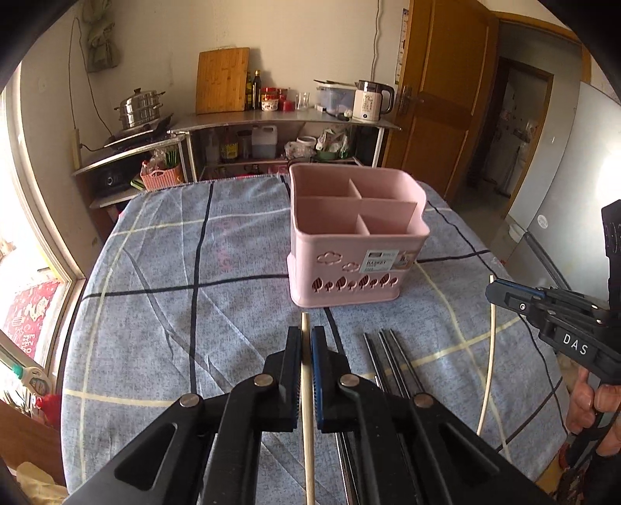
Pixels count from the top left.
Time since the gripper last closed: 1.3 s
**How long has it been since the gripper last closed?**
It has been 1.3 seconds since the gripper last closed.

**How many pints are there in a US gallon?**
8 pints

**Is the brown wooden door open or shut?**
Open

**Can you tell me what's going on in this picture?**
A gripper holds a light-coloured stick over a table with a grey-blue checked cloth, a pink utensil holder and some dark sticks, while a second gripper is held by a person on the right, in a kitchen.

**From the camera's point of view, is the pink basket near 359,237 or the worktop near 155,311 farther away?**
worktop

